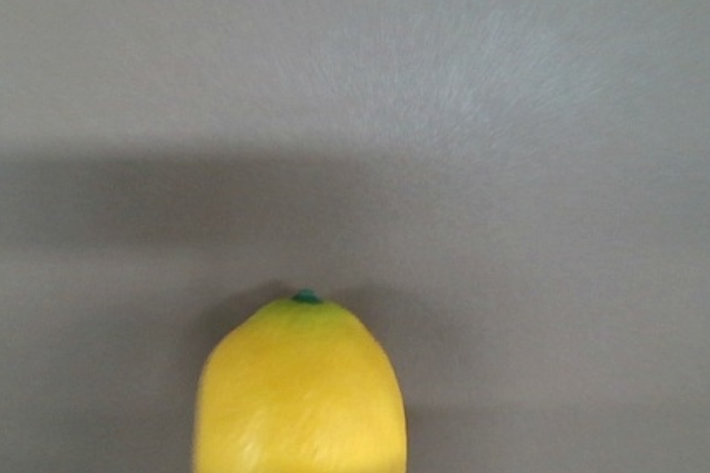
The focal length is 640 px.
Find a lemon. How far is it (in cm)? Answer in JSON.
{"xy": [299, 420], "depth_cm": 15.5}
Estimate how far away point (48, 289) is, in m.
0.206
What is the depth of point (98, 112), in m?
0.192
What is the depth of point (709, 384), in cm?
21.0
